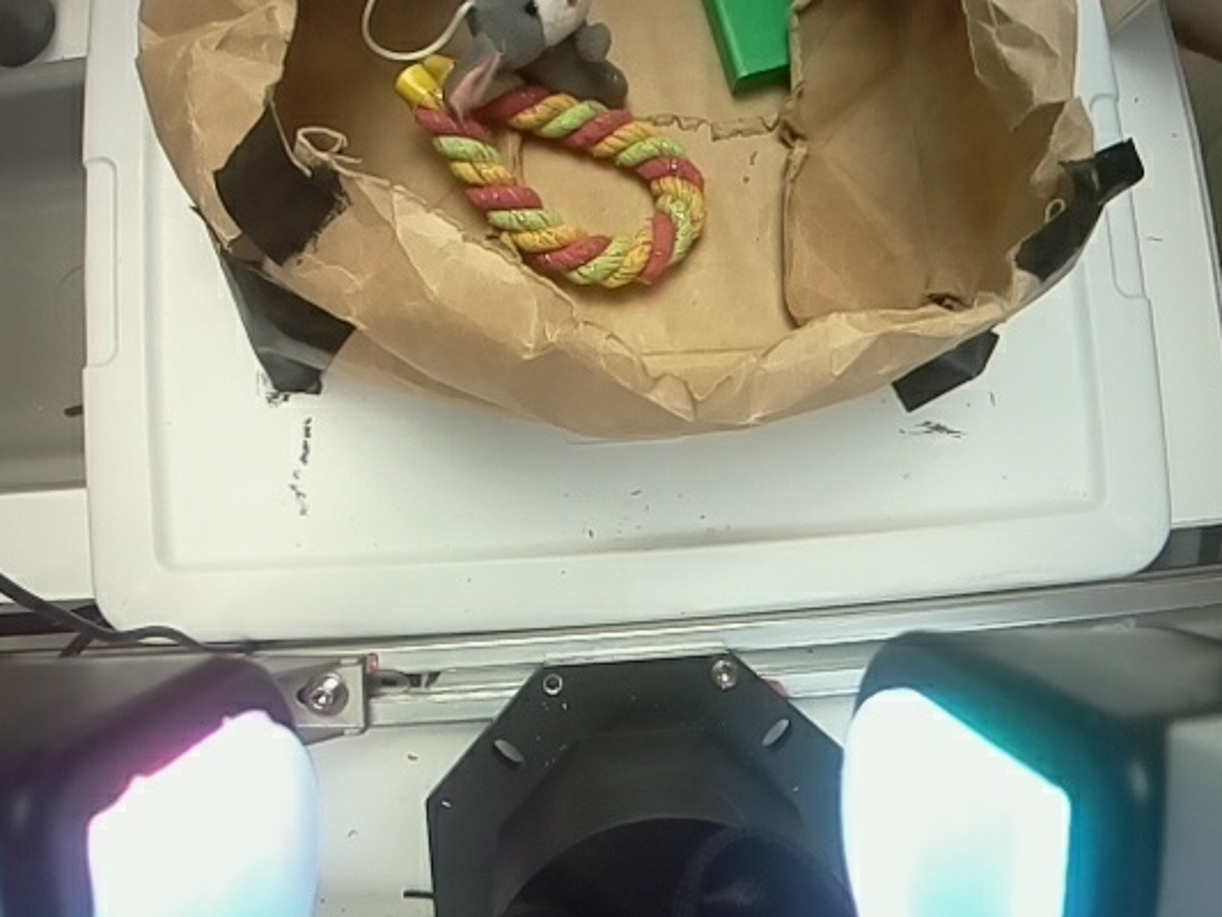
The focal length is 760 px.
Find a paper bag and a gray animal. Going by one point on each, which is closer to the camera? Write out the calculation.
Paper bag: at (883, 196), depth ≈ 28.0 cm
Gray animal: at (530, 26), depth ≈ 24.0 cm
Compare the depths: 24.0 < 28.0
Closer to the camera: gray animal
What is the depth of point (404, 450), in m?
0.280
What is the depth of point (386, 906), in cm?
27.4
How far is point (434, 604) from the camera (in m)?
0.275
